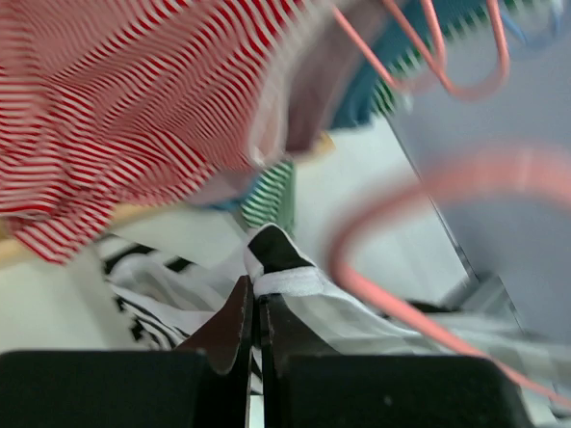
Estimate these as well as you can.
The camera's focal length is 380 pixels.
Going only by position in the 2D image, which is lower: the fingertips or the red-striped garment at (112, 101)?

The fingertips.

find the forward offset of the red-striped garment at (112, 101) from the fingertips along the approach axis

0.267 m.

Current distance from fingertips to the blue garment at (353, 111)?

0.269 m.

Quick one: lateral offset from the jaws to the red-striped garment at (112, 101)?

Left: 0.155 m.

